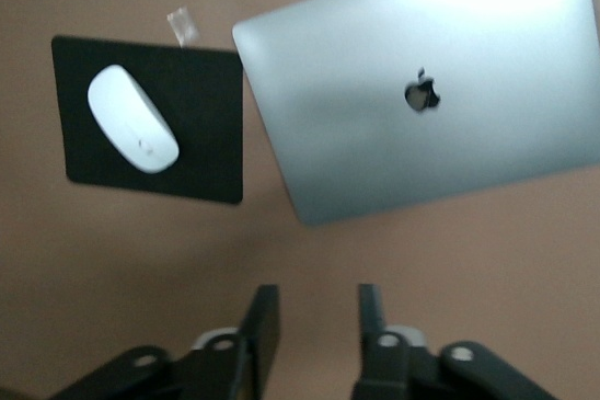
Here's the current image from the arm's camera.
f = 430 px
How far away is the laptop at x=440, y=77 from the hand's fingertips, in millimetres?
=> 265 millimetres.
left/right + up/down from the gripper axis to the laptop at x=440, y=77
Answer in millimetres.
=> 95 millimetres to the right, 106 millimetres up.
